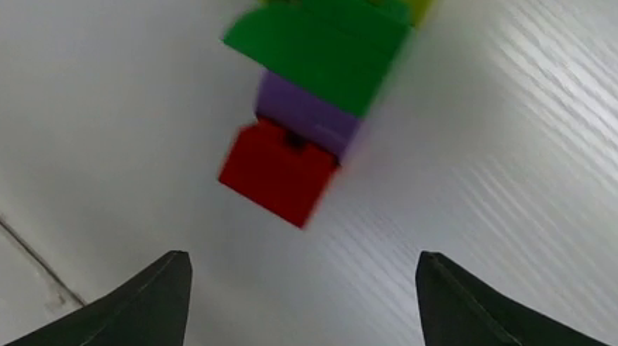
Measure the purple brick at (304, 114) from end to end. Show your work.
True span: about 3.1 cm
Endpoints: (259, 91), (351, 139)
Span in the image = sqrt((351 - 259)^2 + (139 - 91)^2) = 104 px
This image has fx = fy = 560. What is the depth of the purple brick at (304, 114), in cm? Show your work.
Distance from the camera = focal length * true span / span in the image = 560 * 3.1 / 104 = 16.7 cm
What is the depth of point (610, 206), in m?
0.20
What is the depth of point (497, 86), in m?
0.20
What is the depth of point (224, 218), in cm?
24.5
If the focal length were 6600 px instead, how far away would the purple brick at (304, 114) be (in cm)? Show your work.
Distance from the camera = focal length * true span / span in the image = 6600 * 3.1 / 104 = 196.7 cm
